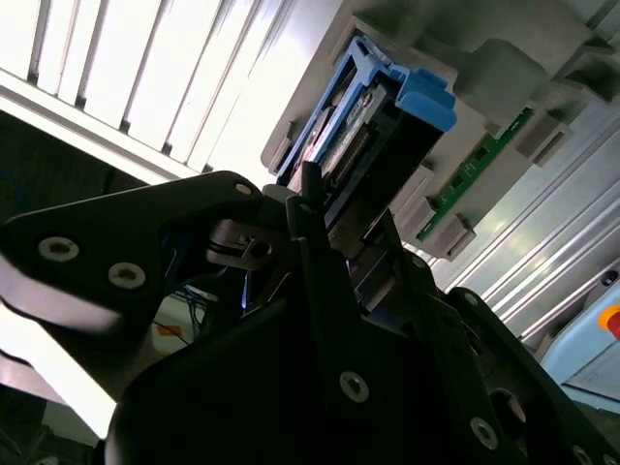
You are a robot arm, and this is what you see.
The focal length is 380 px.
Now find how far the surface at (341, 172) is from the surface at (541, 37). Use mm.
Roughly 249 mm
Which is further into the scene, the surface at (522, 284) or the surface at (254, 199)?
The surface at (522, 284)
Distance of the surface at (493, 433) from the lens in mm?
Roughly 70 mm
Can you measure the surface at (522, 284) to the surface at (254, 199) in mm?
Roughly 388 mm
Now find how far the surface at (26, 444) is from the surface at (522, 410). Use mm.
Roughly 2488 mm
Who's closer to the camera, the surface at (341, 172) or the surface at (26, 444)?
The surface at (341, 172)
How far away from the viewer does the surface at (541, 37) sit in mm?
Roughly 279 mm
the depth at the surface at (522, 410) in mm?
Roughly 97 mm
